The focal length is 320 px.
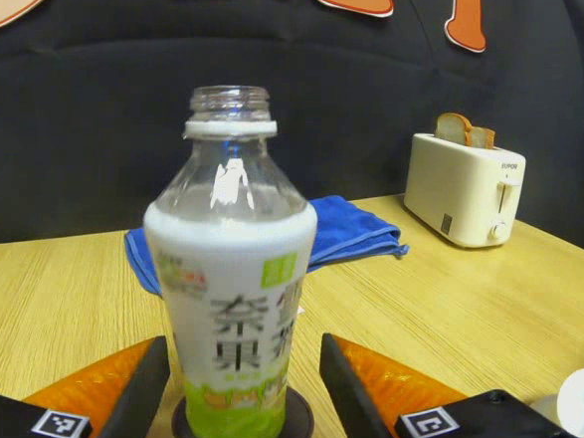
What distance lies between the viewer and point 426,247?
488 millimetres

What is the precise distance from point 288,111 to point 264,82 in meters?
0.071

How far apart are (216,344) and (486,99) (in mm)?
886

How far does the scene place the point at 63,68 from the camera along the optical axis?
0.303 meters

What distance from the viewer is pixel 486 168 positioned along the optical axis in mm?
441

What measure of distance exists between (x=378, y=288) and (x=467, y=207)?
0.781 feet

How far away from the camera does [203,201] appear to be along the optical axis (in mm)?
97

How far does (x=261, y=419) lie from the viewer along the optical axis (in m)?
0.140

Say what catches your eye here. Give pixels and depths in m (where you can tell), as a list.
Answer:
- dark round coaster (293,436): 0.175 m
- uncapped clear water bottle (232,285)

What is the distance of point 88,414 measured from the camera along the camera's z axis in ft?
0.233

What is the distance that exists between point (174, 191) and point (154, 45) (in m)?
0.391

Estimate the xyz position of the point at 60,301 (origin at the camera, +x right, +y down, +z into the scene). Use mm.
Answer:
(-263, 112, 285)

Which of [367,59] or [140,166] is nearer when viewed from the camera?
[140,166]

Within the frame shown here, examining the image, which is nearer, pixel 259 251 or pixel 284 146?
pixel 259 251

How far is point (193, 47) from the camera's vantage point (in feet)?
1.238

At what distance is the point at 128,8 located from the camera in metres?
0.301

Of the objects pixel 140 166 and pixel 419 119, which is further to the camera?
pixel 419 119

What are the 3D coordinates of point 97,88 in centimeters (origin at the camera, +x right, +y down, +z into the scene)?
(-26.2, -20.8, 34.4)
